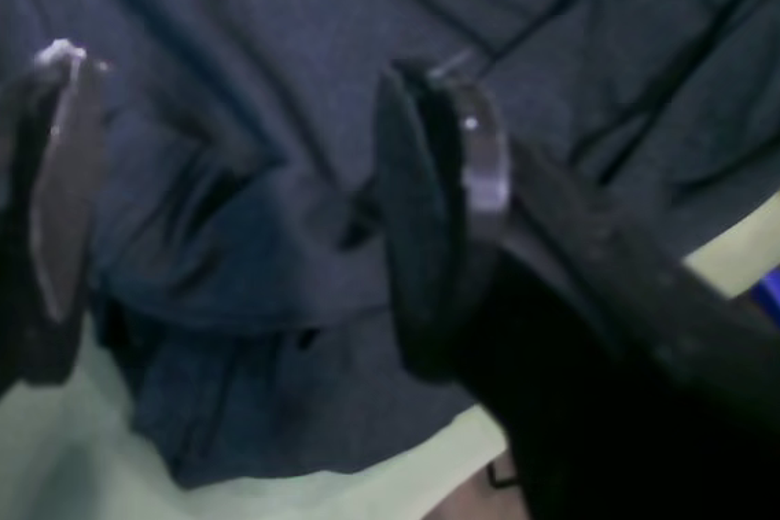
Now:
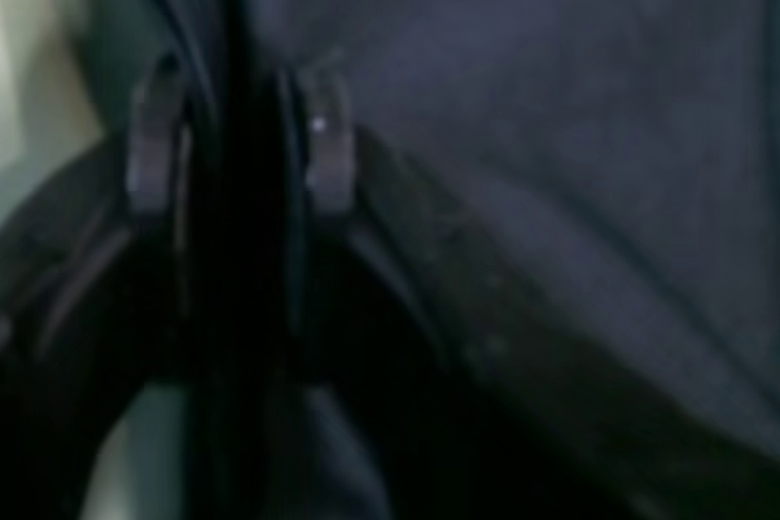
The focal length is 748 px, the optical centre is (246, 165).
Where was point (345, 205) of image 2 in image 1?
on the gripper
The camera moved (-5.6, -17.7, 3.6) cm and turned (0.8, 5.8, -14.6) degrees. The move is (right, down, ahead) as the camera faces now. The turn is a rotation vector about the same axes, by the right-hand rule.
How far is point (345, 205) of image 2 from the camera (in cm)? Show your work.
In image 1: it moves with the camera, so can't triangulate
Depth ≈ 8.6 cm
